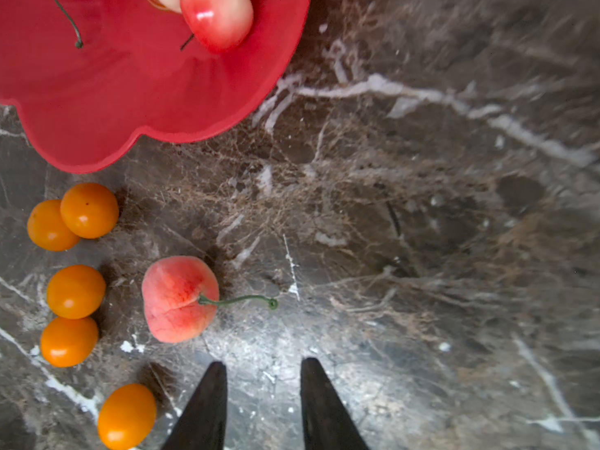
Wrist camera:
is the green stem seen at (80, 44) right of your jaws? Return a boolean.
False
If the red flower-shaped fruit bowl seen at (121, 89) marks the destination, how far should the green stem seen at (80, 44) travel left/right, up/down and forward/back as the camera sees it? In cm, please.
Right: 3.2 cm, then down: 3.2 cm, then back: 1.0 cm.
